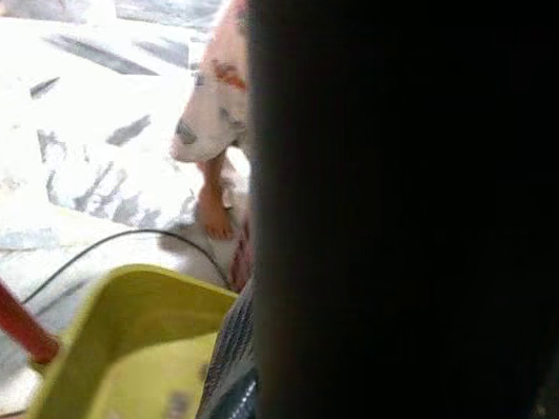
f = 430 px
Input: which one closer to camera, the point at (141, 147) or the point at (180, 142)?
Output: the point at (180, 142)
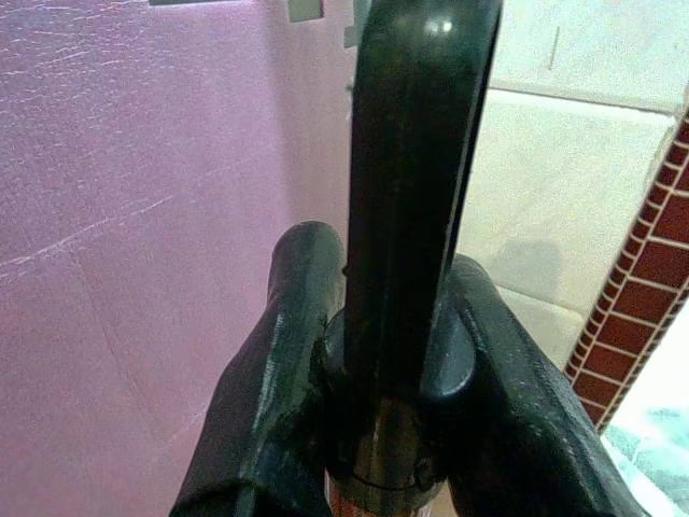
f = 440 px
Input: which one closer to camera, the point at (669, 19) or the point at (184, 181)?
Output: the point at (184, 181)
